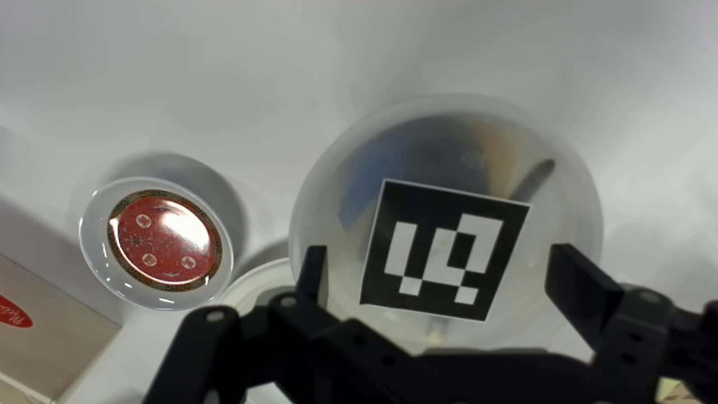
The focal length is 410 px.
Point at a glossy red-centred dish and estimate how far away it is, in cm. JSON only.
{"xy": [165, 242], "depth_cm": 24.3}
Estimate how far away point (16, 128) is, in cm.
22.4
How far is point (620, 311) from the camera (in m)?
0.103
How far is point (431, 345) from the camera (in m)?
0.219
